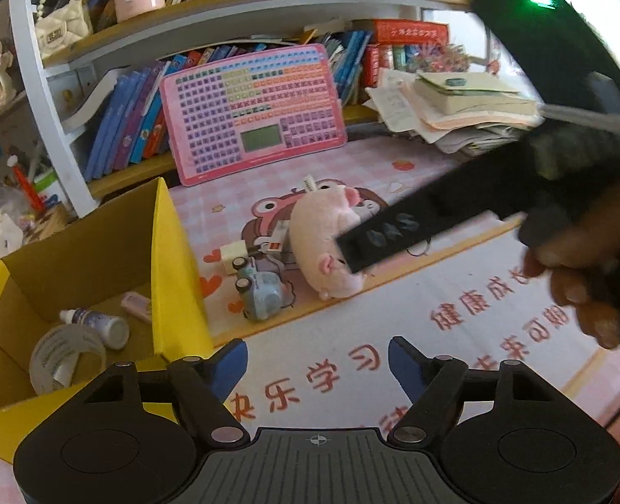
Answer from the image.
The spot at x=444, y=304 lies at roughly 274 mm from the camera.
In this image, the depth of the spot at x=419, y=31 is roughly 581 mm.
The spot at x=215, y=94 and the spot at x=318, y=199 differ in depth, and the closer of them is the spot at x=318, y=199.
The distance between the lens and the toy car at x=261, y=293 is 264 mm.
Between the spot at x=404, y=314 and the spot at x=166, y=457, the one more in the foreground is the spot at x=166, y=457.
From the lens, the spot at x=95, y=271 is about 299 mm away.
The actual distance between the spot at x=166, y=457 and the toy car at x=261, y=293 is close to 216 mm.
